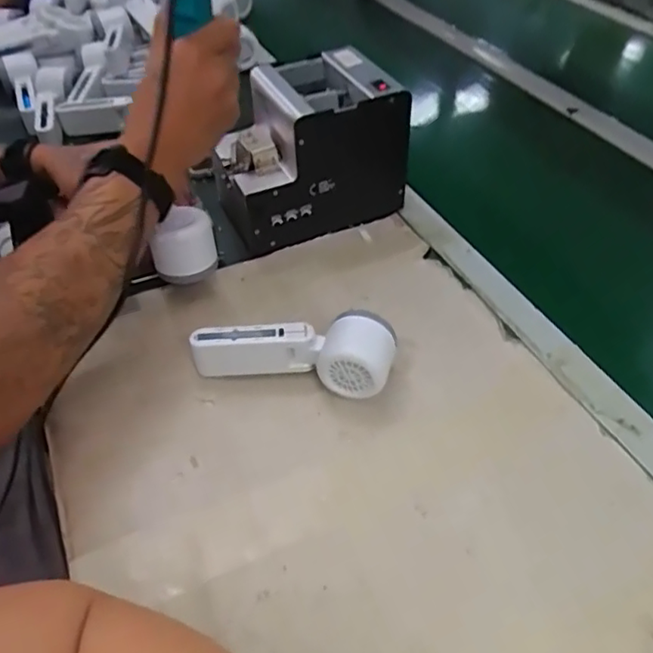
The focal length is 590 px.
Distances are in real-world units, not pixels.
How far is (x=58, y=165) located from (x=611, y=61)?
1548 millimetres

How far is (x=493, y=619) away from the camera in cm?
38.2

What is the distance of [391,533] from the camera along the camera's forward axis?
0.42 m

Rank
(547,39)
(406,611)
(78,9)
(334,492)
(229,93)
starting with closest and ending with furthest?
(406,611)
(334,492)
(229,93)
(78,9)
(547,39)

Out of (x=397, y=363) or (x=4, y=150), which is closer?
(x=397, y=363)

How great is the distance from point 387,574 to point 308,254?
338 millimetres

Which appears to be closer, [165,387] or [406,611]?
[406,611]

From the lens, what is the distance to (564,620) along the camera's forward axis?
1.249 ft

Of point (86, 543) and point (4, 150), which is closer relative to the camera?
point (86, 543)

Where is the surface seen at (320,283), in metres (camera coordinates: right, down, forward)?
(-0.007, -0.044, 0.606)

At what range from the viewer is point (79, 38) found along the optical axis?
80.8 centimetres

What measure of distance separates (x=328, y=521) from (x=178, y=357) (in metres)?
0.20

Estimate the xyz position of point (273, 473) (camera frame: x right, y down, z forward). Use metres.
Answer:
(-0.041, 0.113, 0.456)

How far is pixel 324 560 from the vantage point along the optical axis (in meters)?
0.40

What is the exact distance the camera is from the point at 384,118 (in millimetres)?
561

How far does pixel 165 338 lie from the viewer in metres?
0.55

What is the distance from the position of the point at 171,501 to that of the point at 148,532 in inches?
1.04

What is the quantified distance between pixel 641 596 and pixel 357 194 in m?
0.42

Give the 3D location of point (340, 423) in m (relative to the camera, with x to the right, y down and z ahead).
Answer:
(0.011, 0.079, 0.485)

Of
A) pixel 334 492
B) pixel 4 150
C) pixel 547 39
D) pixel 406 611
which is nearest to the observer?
pixel 406 611

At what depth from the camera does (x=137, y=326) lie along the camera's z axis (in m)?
0.56

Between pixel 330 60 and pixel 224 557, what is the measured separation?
0.48m

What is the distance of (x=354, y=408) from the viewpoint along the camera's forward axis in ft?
1.63
